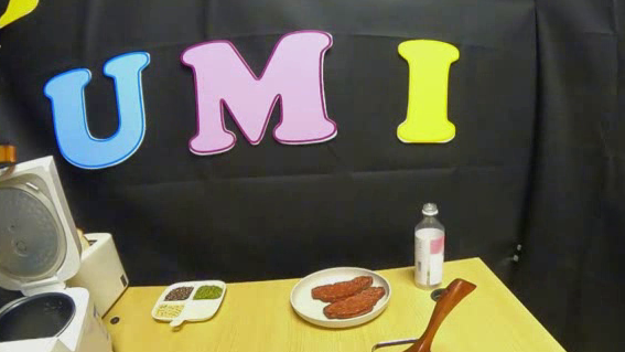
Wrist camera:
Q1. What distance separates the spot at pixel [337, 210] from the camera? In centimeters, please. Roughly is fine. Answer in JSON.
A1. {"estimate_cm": 87}

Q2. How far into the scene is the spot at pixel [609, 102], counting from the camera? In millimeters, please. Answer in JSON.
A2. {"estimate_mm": 646}

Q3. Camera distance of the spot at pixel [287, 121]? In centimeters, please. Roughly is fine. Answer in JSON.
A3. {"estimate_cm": 83}

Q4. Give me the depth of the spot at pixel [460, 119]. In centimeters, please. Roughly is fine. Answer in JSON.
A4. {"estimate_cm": 86}

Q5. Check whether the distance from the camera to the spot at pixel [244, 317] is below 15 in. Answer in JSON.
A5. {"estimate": false}

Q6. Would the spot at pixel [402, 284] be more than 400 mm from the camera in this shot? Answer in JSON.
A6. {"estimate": true}

